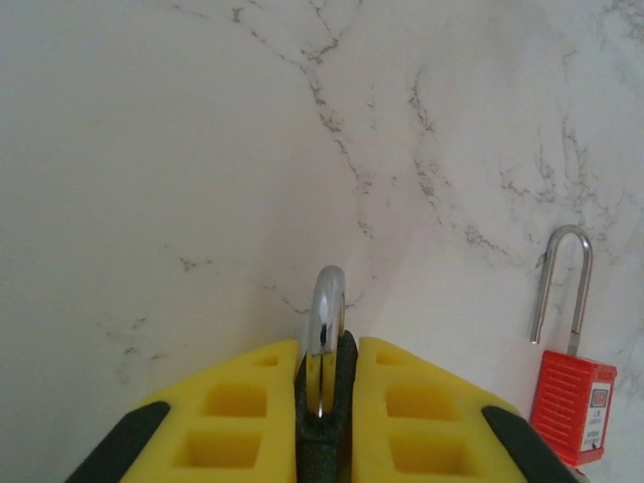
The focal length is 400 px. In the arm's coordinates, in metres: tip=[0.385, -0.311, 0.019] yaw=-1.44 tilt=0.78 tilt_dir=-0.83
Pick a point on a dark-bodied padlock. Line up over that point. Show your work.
Dark-bodied padlock: at (322, 433)
Going straight down, the gripper lands at: (309, 354)
Offset right in the picture ≈ -0.018 m, after correcting for the viewing angle (in raw pixels, the point is right of the landing spot)
Offset up in the picture ≈ -0.001 m
Picture right, in the arm's axes = (cos(yaw), sin(yaw)) = (cos(-1.44), sin(-1.44)) = (0.130, -0.991)
Picture up, in the arm's axes = (-sin(yaw), cos(yaw)) = (0.991, 0.130)
Move = offset right * picture right + offset up * picture up = -0.018 * (0.130, -0.991) + (-0.001) * (0.991, 0.130) = (-0.003, 0.018) m
Goal = tip + move = (0.385, -0.311) + (-0.003, 0.018) = (0.382, -0.293) m
Distance to move = sqrt((-0.003)^2 + 0.018^2) = 0.018 m
Lined up before the move (within 0.02 m)? 0.018 < 0.02, so yes
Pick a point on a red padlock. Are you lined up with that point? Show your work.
Red padlock: at (572, 403)
Going straight down, the gripper lands at: (309, 354)
Offset right in the picture ≈ 0.132 m
Offset up in the picture ≈ -0.050 m
Picture right, in the arm's axes = (cos(yaw), sin(yaw)) = (cos(-1.44), sin(-1.44)) = (0.130, -0.991)
Picture up, in the arm's axes = (-sin(yaw), cos(yaw)) = (0.991, 0.130)
Move = offset right * picture right + offset up * picture up = 0.132 * (0.130, -0.991) + (-0.050) * (0.991, 0.130) = (-0.032, -0.137) m
Goal = tip + move = (0.385, -0.311) + (-0.032, -0.137) = (0.353, -0.448) m
Distance to move = sqrt((-0.032)^2 + (-0.137)^2) = 0.141 m
Lined up (within 0.02 m)? 0.141 >= 0.02, so no
